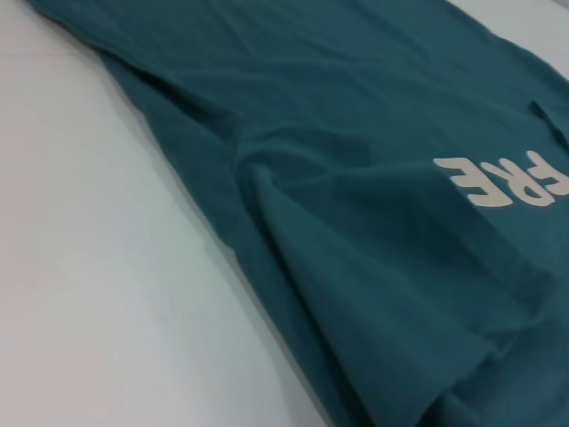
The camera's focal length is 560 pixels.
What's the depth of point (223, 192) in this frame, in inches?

11.4 inches

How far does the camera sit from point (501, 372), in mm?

245 millimeters

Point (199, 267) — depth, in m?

0.257 meters

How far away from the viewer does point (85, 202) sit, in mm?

271 millimeters

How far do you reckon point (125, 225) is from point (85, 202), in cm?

2.4 centimeters

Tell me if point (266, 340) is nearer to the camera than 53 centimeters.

yes

